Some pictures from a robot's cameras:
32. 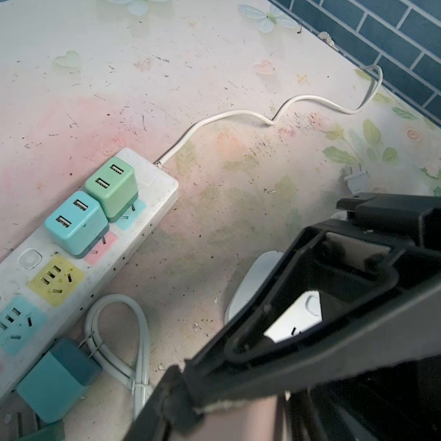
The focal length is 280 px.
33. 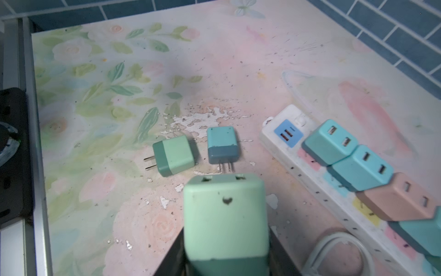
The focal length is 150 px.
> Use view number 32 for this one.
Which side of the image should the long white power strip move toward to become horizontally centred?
Right.
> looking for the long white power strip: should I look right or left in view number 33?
Right.
